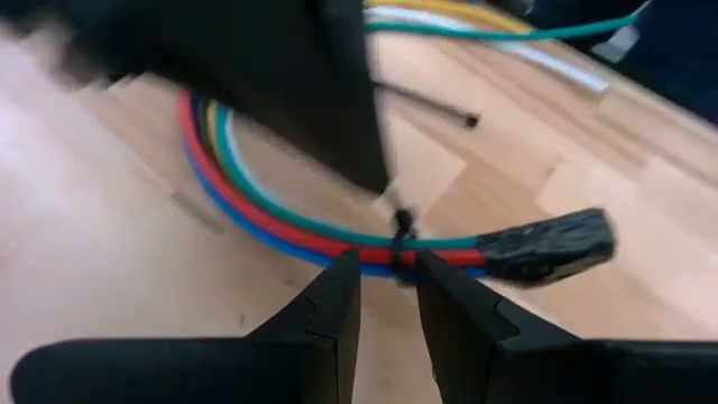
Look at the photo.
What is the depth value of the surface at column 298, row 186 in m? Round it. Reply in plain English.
Close to 0.16 metres.
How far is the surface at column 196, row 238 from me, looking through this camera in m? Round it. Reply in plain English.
Approximately 0.14 metres.
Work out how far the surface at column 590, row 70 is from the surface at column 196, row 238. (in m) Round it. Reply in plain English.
I'd say 0.26 metres.
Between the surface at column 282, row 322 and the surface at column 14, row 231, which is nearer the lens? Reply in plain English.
Closer: the surface at column 282, row 322
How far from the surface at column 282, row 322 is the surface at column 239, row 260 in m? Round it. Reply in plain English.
It's about 0.08 metres.
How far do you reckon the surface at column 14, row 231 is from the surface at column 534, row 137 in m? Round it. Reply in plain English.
That's roughly 0.23 metres.
